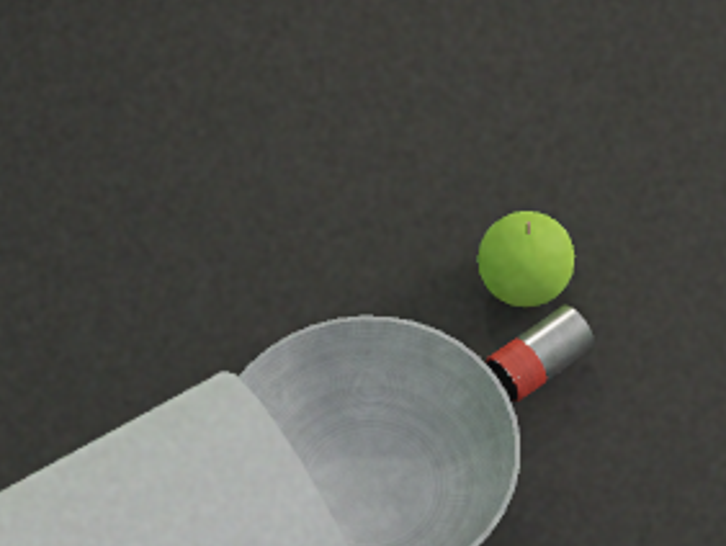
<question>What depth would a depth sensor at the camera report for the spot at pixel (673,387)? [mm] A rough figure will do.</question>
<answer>890</answer>
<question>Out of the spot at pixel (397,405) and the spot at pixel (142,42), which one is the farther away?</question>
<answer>spot at pixel (142,42)</answer>
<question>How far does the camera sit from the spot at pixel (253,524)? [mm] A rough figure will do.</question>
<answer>224</answer>
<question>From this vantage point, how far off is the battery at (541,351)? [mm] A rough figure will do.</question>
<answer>873</answer>
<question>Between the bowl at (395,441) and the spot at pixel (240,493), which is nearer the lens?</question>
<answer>spot at pixel (240,493)</answer>
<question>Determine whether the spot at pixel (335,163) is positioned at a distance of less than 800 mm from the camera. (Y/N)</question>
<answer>N</answer>
